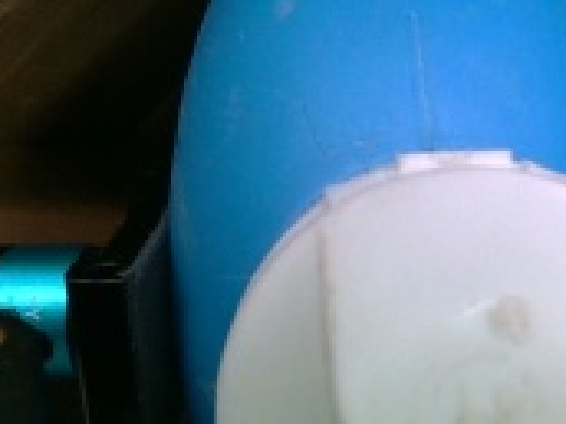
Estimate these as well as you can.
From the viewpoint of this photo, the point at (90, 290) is 80 millimetres away.
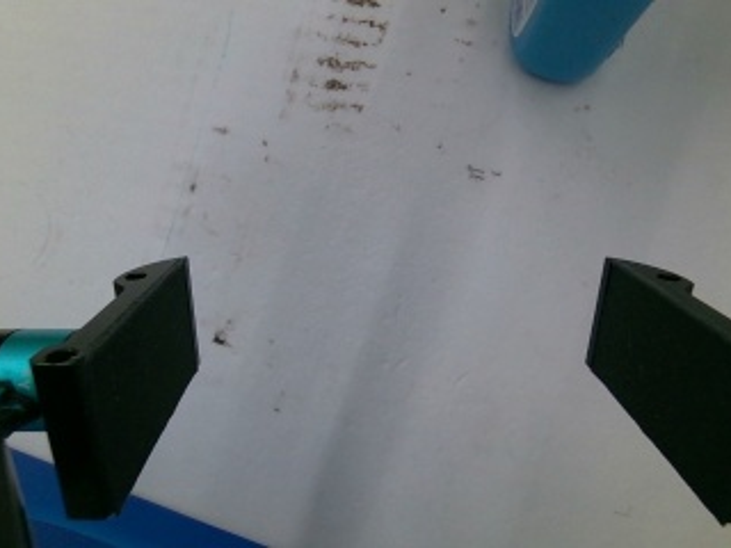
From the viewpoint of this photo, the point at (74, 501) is 71 millimetres away.
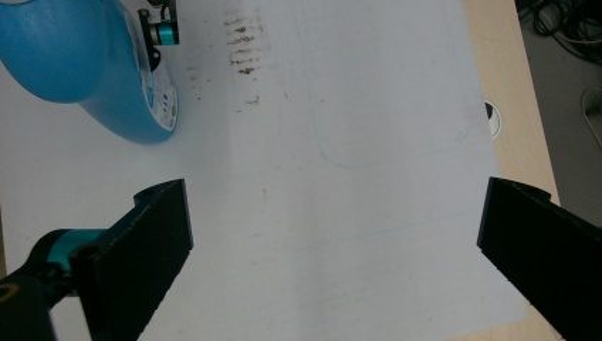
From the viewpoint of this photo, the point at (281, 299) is 306 millimetres away.
